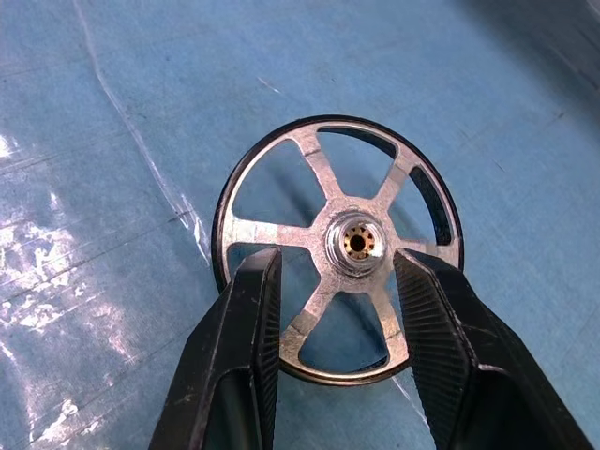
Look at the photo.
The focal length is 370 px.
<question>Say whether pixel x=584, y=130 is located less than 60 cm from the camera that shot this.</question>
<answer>yes</answer>
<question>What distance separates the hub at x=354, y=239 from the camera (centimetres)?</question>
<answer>10.5 cm</answer>
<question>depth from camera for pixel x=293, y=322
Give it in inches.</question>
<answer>4.0 in</answer>
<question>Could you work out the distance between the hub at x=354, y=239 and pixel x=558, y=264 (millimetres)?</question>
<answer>153 mm</answer>
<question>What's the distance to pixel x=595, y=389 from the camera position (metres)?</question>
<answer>0.165 m</answer>
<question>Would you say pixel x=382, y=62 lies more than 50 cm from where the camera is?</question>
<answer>no</answer>
